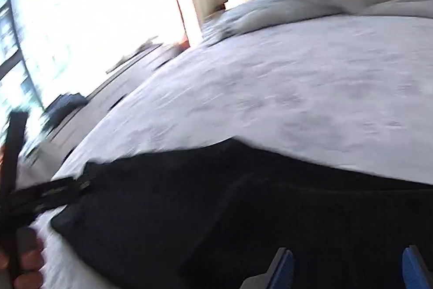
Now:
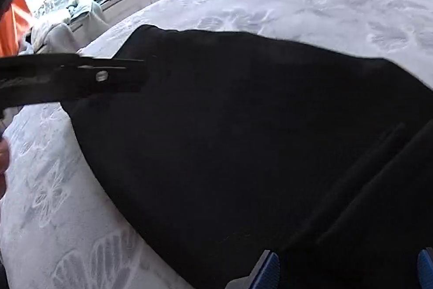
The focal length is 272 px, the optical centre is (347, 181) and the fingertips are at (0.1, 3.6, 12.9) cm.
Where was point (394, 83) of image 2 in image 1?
[236, 155]
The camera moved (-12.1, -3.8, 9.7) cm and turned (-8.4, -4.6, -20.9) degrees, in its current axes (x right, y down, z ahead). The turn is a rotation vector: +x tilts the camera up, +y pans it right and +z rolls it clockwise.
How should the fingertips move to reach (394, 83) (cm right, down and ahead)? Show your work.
In image 1: (236, 155)
Lens distortion: too large to triangulate
Estimated depth ≈ 21.9 cm
Right of the camera ≈ 4.1 cm
Down from the camera ≈ -8.4 cm
Offset = (right, down, depth) − fingertips = (4.1, -8.4, 21.9) − (0.1, 3.6, 12.9) = (4.0, -12.0, 9.0) cm
If I closed now, would that point be between the fingertips? no
